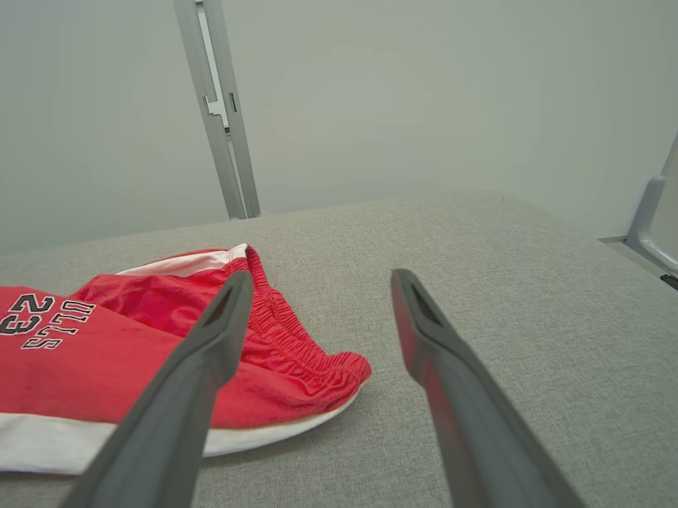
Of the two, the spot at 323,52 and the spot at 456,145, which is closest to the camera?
spot at 323,52
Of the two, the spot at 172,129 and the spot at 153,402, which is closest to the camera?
spot at 153,402
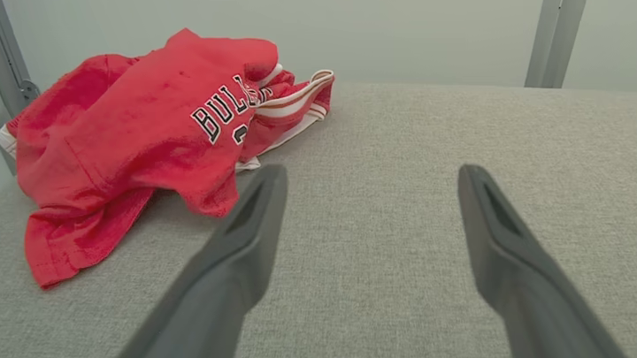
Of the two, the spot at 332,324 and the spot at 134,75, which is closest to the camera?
spot at 332,324
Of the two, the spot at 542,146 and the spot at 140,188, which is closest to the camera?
spot at 140,188
